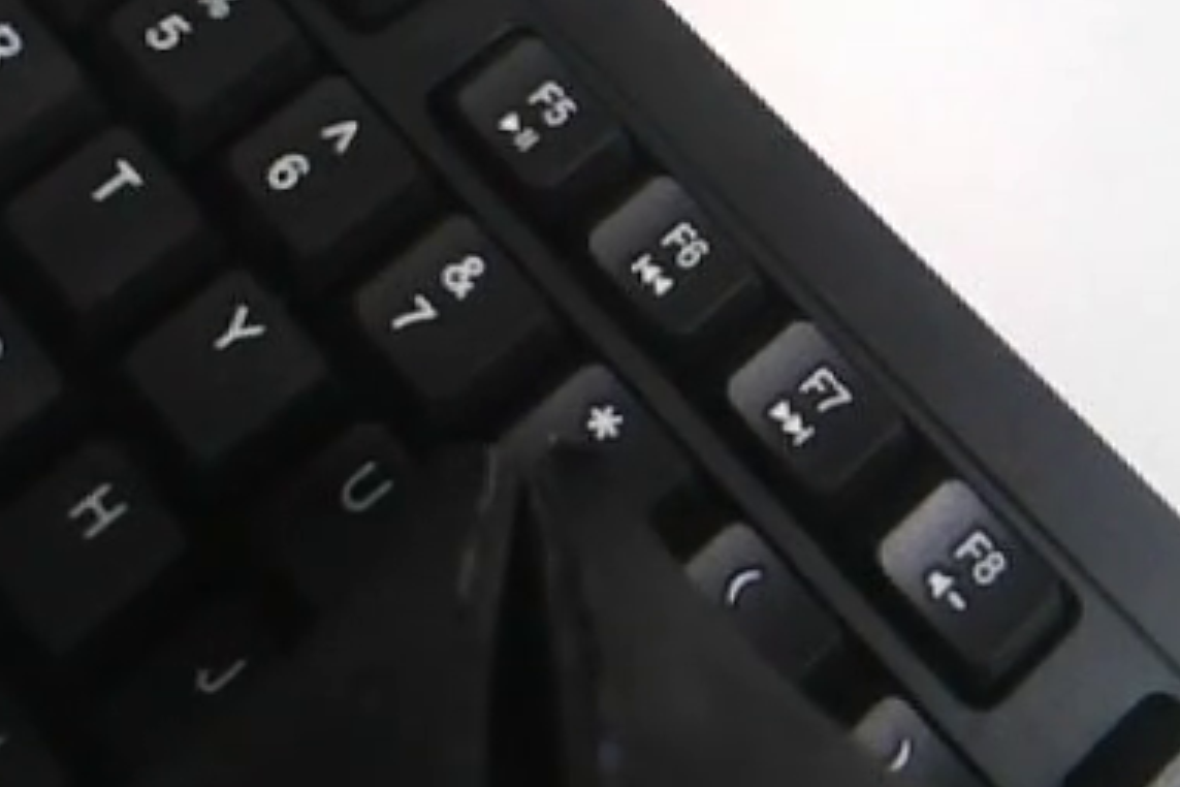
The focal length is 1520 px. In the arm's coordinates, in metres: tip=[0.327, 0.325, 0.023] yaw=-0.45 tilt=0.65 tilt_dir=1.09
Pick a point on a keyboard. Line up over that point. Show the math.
Keyboard: at (82, 128)
Where the gripper would land: (508, 638)
Gap right in the picture ≈ -0.041 m
Gap up in the picture ≈ 0.047 m
Picture right, in the arm's axes = (cos(yaw), sin(yaw)) = (cos(-0.45), sin(-0.45)) = (0.900, -0.435)
Picture up, in the arm's axes = (-sin(yaw), cos(yaw)) = (0.435, 0.900)
Move = gap right × picture right + gap up × picture up = -0.041 × (0.900, -0.435) + 0.047 × (0.435, 0.900) = (-0.016, 0.060) m
Goal = tip + move = (0.327, 0.325) + (-0.016, 0.060) = (0.311, 0.385) m
Distance to move = √((-0.016)² + 0.060²) = 0.062 m
Already lined up (within 0.02 m)? 0.062 ≥ 0.02, so no
